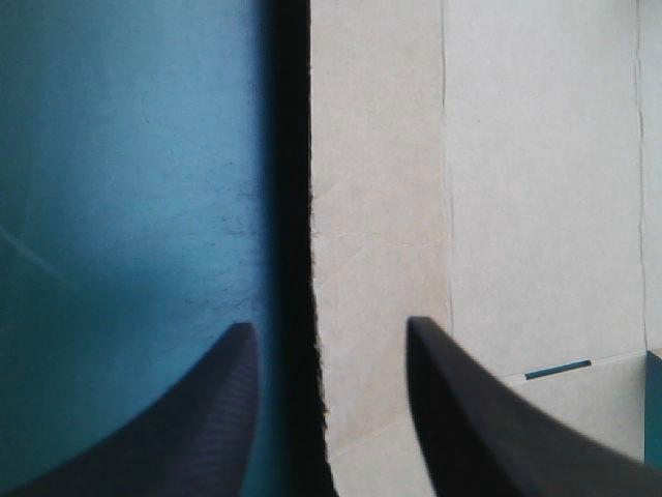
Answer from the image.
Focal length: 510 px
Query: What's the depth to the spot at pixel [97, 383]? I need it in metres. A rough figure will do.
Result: roughly 0.20 m
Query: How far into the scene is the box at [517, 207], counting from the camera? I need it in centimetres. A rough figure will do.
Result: roughly 31 cm
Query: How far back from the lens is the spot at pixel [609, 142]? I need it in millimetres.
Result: roughly 346 mm
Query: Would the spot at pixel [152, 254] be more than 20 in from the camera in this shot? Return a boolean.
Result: false
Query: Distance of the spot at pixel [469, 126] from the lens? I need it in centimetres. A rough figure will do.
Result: roughly 29 cm
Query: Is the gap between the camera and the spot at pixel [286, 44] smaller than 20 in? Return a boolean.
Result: true
